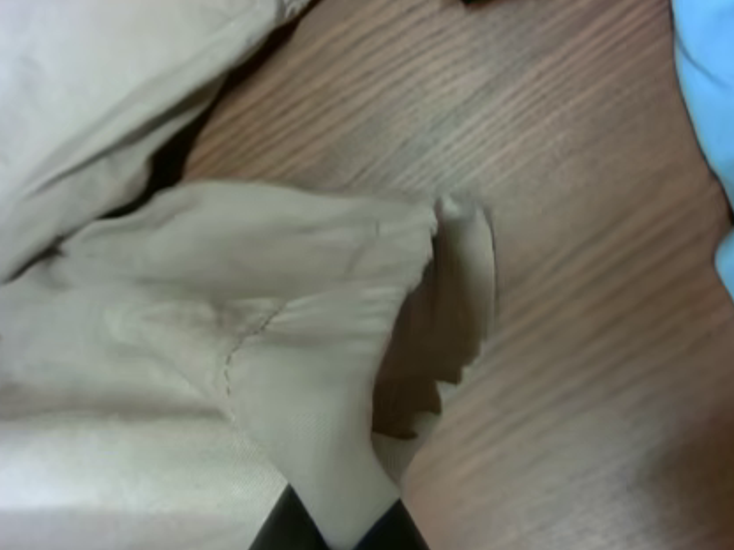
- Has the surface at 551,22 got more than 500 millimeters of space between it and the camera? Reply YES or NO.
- NO
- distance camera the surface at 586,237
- approx. 286 millimeters
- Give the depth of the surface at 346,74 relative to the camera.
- approx. 307 millimeters
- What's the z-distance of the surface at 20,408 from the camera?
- approx. 276 millimeters
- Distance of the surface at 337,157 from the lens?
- approx. 312 millimeters
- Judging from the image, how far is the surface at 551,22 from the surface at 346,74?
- approx. 105 millimeters
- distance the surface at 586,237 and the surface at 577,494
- approx. 132 millimeters
